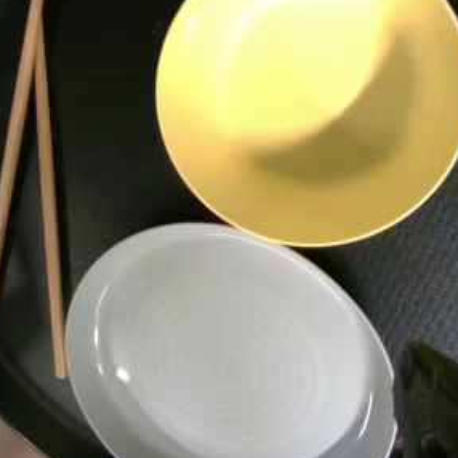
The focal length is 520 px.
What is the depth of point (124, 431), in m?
0.32
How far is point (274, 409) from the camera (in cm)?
28.9
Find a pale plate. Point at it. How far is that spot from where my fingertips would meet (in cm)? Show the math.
Where the fingertips would meet: pixel (184, 367), depth ≈ 9.5 cm
Pale plate: pixel (231, 372), depth ≈ 29.3 cm
Ahead = object depth - fingertip depth = 29.3 - 9.5 = 19.8 cm
Right of the fingertips ≈ 2.6 cm
Down from the fingertips ≈ 7.6 cm
Straight-line distance = sqrt(ahead^2 + right^2 + down^2) = sqrt(19.8^2 + 2.6^2 + 7.6^2) = 21.4 cm
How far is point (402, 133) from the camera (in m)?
0.23
